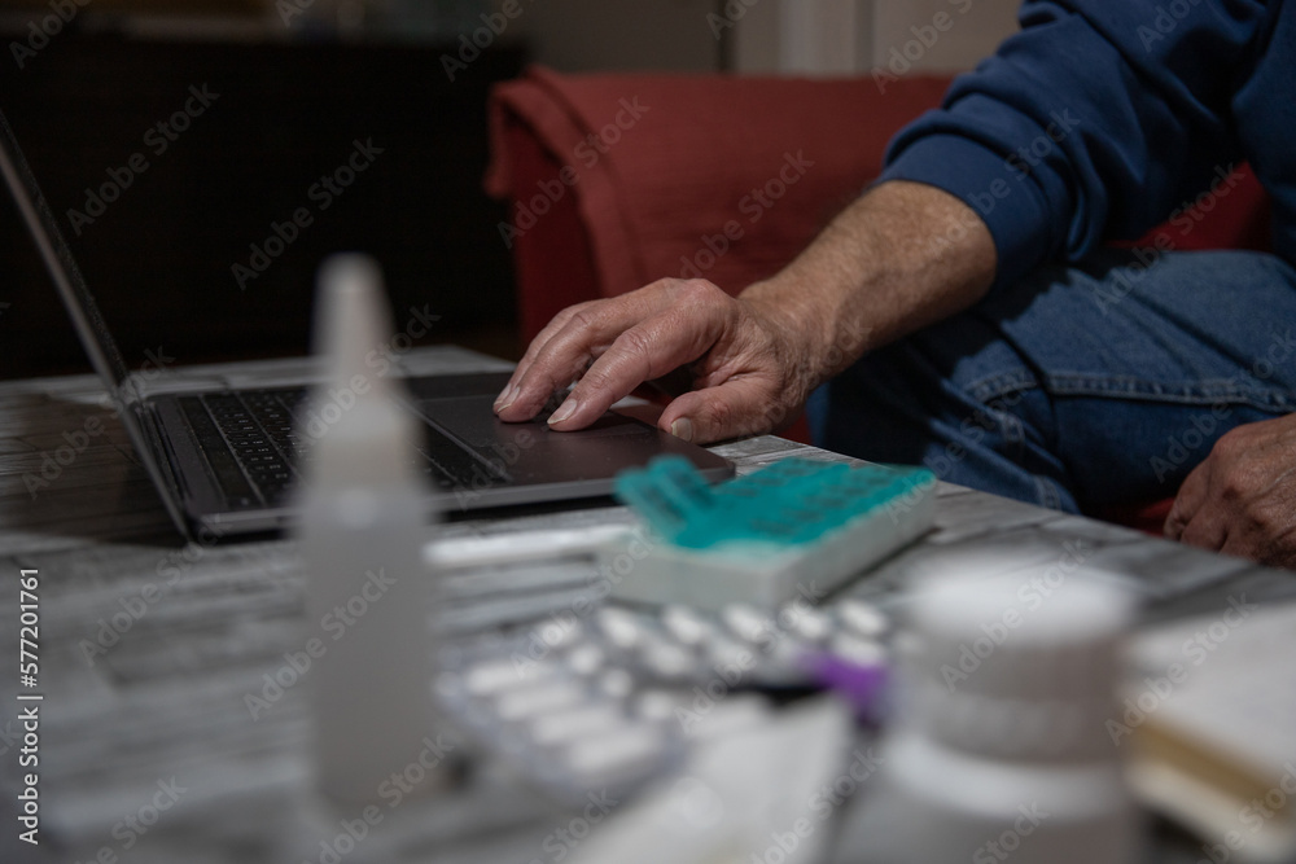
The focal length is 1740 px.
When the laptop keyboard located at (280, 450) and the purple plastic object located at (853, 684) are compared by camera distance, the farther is the laptop keyboard.
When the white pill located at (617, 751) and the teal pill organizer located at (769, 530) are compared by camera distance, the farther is the teal pill organizer.
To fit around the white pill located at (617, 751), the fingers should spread 0.8 cm.
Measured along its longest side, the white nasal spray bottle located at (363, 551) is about 10.8 cm.
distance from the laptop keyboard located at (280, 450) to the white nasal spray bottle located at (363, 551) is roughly 27.5 cm
